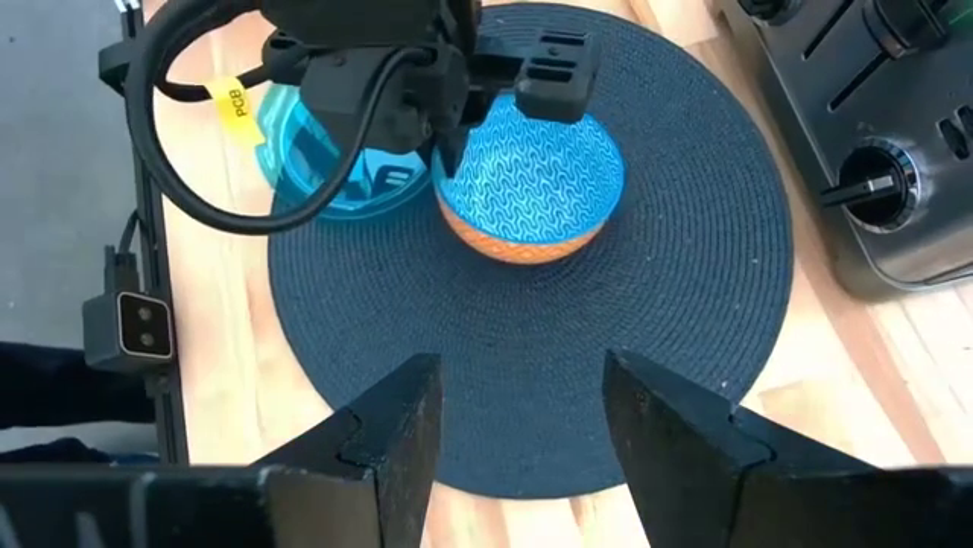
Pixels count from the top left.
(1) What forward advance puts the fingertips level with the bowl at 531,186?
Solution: About 0.214 m.
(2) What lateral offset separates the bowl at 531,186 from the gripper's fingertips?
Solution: Right: 0.020 m.
